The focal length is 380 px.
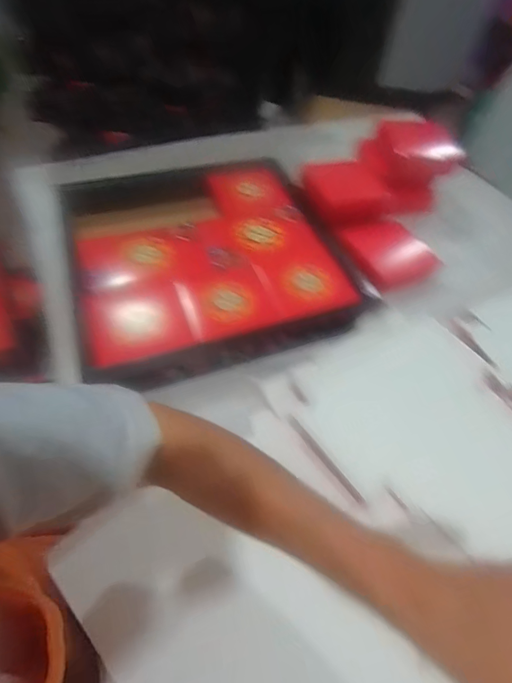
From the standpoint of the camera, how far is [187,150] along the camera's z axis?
0.96 metres

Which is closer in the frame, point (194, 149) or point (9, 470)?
point (9, 470)

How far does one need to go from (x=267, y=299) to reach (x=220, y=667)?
1.394ft

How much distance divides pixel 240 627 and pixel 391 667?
0.458ft

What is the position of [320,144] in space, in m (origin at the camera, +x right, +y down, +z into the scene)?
(0.186, -0.569, 1.103)

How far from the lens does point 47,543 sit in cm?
35.8

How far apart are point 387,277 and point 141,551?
0.59 m

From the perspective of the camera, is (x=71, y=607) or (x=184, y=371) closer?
(x=71, y=607)

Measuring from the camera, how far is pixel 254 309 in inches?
21.65

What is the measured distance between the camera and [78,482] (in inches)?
9.26

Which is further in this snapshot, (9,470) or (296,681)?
(296,681)

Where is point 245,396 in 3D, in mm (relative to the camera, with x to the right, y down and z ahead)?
(-14, 73, 498)

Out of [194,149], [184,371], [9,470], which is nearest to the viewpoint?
[9,470]

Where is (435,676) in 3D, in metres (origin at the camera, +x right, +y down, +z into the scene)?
(0.162, 0.301, 0.337)

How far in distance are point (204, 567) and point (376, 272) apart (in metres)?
0.56

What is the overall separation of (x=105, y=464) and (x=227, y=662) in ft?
0.81

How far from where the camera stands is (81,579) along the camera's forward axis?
35.7 centimetres

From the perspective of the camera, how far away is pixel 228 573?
0.38 m

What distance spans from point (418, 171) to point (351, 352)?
0.44 meters

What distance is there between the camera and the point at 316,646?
0.34 m

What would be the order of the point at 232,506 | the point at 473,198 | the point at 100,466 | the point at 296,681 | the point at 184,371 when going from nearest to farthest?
the point at 100,466, the point at 232,506, the point at 296,681, the point at 184,371, the point at 473,198

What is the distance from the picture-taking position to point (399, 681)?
0.33 metres

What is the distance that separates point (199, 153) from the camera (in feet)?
3.24
